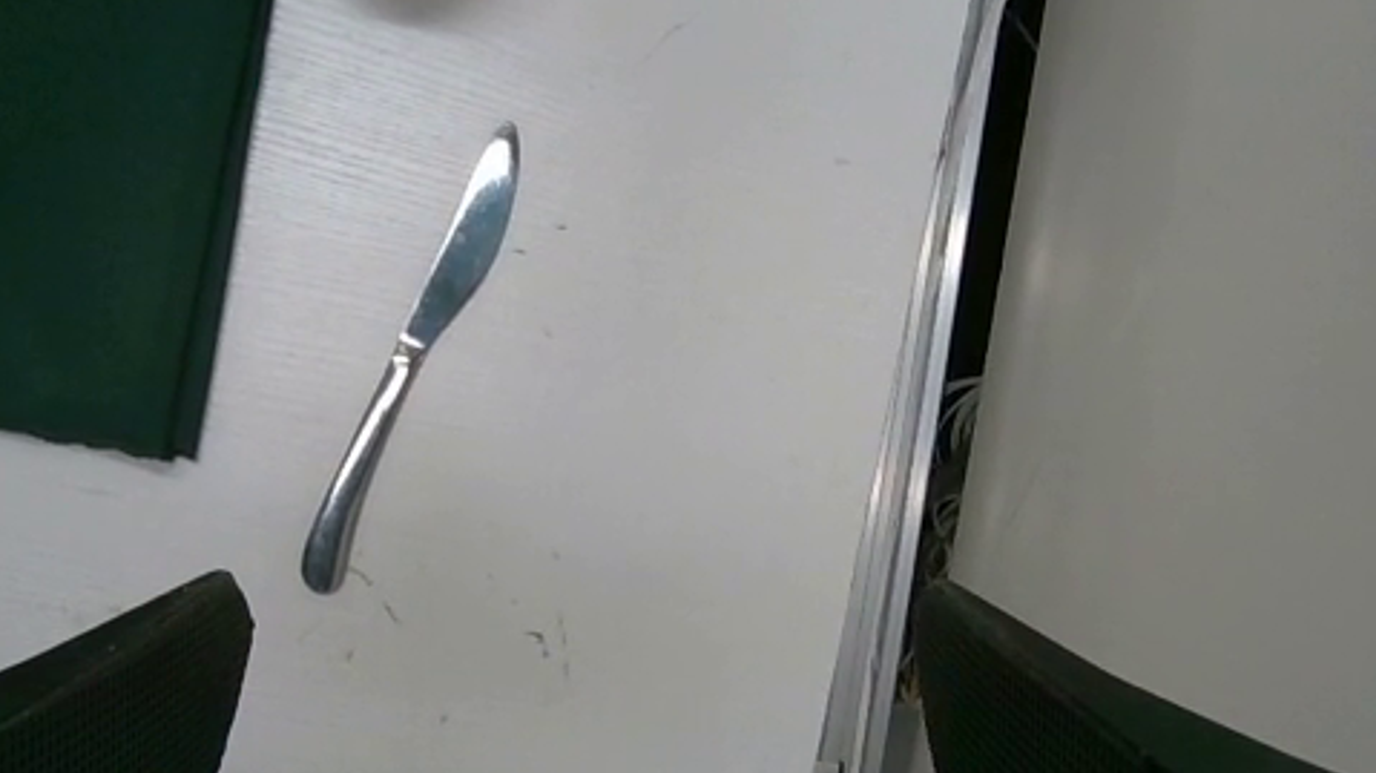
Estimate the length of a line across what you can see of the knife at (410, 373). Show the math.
Physical size: about 22.1 cm
Edges: (313, 587), (519, 138)
Apparent size = sqrt((519 - 313)^2 + (587 - 138)^2) = 494 px
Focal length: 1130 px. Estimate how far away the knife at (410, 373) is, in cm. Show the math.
Depth = focal length * physical size / apparent size = 1130 * 22.1 / 494 = 50.6 cm
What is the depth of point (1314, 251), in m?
0.401
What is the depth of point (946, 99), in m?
0.553
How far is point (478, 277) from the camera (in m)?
0.507
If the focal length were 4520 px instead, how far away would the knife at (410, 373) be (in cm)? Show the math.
Depth = focal length * physical size / apparent size = 4520 * 22.1 / 494 = 202.2 cm
